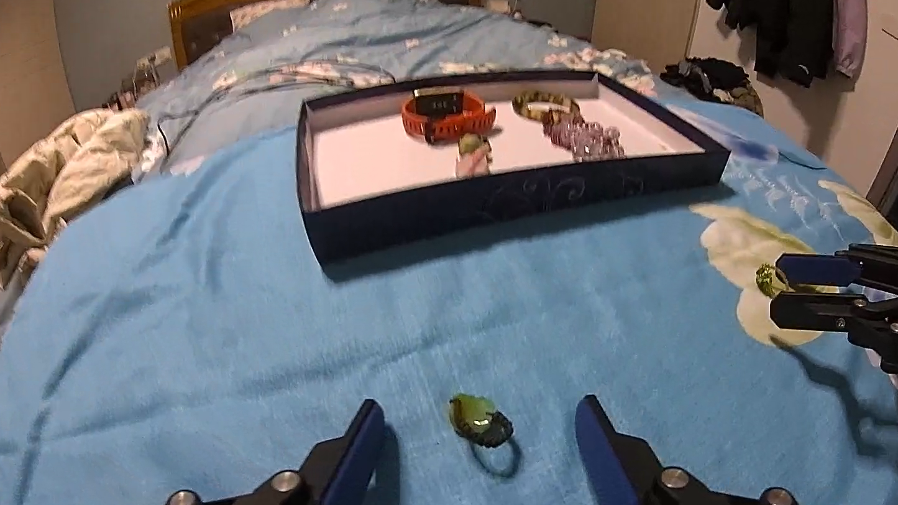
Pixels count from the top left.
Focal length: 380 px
Query: What would you say the width of the green charm at (x=476, y=418) is in inches?
Result: 0.6 inches
Query: How far is the orange watch at (x=438, y=109) from the green charm at (x=476, y=418) in inches?
Result: 10.3 inches
Query: Say which is more distant from the camera: the green charm at (x=476, y=418) or the orange watch at (x=438, y=109).
Result: the orange watch
Query: What's the depth of the blue cloth at (x=183, y=342) in this frame in inches?
Result: 5.5 inches
